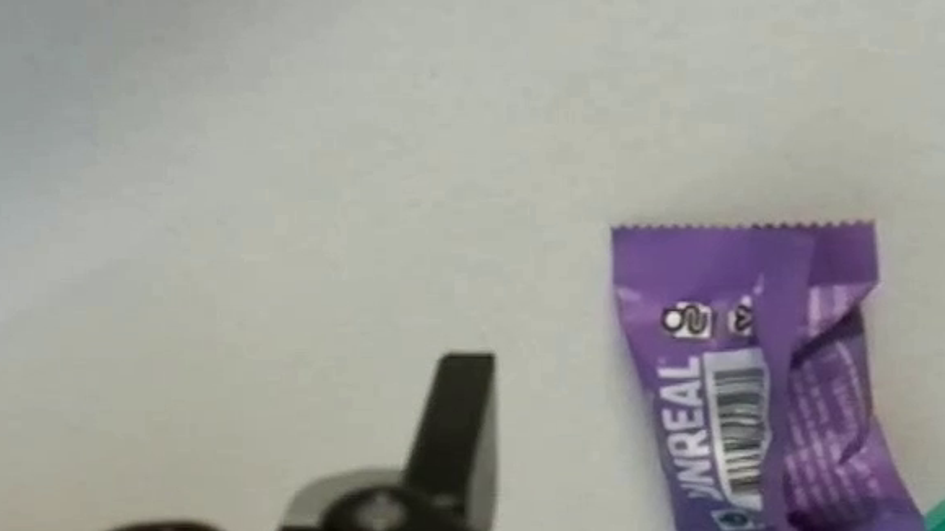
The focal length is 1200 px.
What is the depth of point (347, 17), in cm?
21.6
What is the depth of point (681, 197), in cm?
21.8
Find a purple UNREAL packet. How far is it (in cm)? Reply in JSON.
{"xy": [737, 294], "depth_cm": 21.1}
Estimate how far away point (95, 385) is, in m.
0.25
